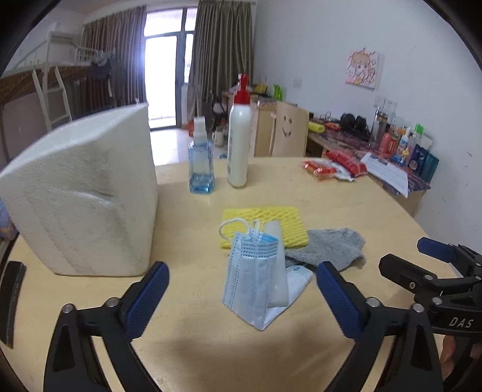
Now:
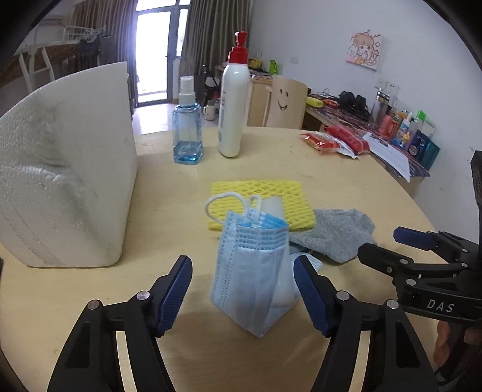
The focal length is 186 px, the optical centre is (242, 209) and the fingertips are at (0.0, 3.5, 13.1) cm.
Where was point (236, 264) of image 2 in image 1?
[241, 269]
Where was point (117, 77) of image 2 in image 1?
[143, 119]
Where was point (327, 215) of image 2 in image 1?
[320, 234]
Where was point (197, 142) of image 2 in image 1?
[210, 175]
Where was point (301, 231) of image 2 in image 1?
[296, 248]
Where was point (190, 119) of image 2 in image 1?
[203, 155]
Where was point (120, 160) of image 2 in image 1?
[147, 190]
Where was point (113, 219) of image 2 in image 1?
[143, 238]
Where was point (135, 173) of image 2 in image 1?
[157, 200]
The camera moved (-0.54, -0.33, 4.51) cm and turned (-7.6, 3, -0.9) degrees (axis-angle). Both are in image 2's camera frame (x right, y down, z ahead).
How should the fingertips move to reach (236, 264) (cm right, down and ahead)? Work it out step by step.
Same point in image 1: (241, 269)
Lens distortion: small
With the camera's turn undone = (241, 269) rotated by (7.6, -3, 0.9) degrees = (231, 243)
Parallax in y = 243 − 264 = -21 px
Pixels from centre = 243 − 209 = 34 px
Depth = (focal length × move down − pixels from centre × move ahead) ÷ parallax = (186 × (-0.33) − 34 × 4.51) ÷ (-21) = (-61.38 − 153.34) ÷ (-21) = -214.72 ÷ (-21) = 10.2 cm
Right of the camera = (x − centre x) × depth ÷ focal length = (236 − 242) × 10.2 ÷ 186 = -0.3 cm
Down from the camera = (y − centre y) × depth ÷ focal length = (264 − 209) × 10.2 ÷ 186 = 3.0 cm
From the fingertips = (right, down, depth) − fingertips = (-0.3, 3.0, 10.2) − (0.0, 3.5, 13.1) = (-0.3, -0.5, -2.9) cm
Between the fingers? maybe
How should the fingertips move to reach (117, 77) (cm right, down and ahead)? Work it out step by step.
Same point in image 1: (143, 119)
Lens distortion: too large to triangulate
Estimated depth ≈ 11.9 cm
Right of the camera ≈ -12.6 cm
Down from the camera ≈ -13.5 cm
From the fingertips = (right, down, depth) − fingertips = (-12.6, -13.5, 11.9) − (0.0, 3.5, 13.1) = (-12.6, -17.0, -1.2) cm
Between the fingers? no
